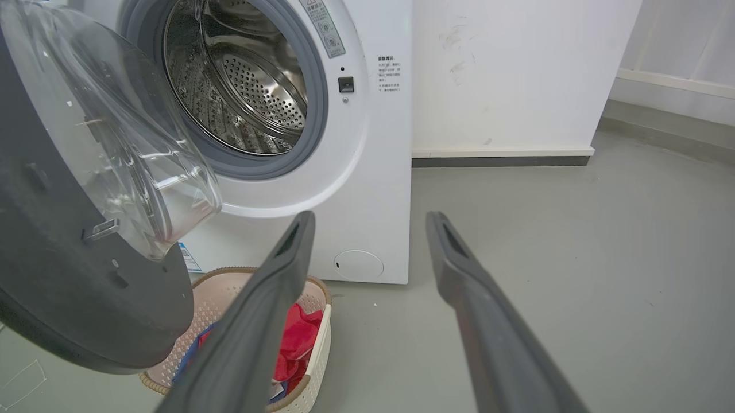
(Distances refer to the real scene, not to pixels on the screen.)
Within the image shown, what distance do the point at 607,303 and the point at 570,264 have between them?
0.119 m

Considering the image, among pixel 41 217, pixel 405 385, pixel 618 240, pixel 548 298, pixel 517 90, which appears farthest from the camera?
pixel 517 90

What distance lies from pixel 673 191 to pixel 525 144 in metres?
0.486

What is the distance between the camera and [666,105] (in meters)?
1.208

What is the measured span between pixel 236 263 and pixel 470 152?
88.8cm

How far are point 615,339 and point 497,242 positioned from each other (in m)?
0.323

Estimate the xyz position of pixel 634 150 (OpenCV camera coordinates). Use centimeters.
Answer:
(107.9, -22.4, 109.9)

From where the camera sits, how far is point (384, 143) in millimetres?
452

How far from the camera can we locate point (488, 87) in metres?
0.943

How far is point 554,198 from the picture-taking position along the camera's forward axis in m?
0.926

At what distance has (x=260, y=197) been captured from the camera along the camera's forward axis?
1.897 ft

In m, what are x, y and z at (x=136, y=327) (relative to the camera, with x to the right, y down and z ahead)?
(-0.174, 0.092, 0.213)

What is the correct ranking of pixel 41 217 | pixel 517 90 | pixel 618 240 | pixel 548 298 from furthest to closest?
pixel 517 90 → pixel 618 240 → pixel 548 298 → pixel 41 217

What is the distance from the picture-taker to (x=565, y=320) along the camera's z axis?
606mm

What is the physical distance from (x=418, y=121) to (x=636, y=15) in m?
0.679

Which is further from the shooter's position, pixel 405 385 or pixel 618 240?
pixel 618 240

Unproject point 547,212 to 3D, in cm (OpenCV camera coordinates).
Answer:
(56.7, 1.9, 87.7)

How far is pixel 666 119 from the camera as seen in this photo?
1.165 metres

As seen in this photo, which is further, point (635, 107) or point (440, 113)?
point (635, 107)

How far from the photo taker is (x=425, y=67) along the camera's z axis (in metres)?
0.930

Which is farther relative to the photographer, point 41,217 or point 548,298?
point 548,298

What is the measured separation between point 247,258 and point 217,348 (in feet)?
2.214

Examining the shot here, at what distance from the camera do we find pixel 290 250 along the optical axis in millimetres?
93
